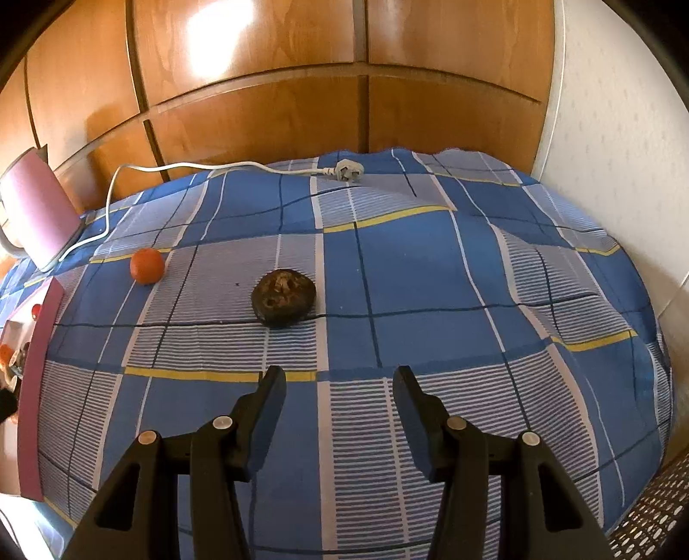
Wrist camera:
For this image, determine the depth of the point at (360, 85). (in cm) around 32.1 cm
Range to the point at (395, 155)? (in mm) around 392 mm
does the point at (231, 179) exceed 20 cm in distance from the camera yep
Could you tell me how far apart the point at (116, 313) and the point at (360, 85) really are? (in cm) around 46.2 cm
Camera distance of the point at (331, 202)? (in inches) around 10.5 in
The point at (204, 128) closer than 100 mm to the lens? nope
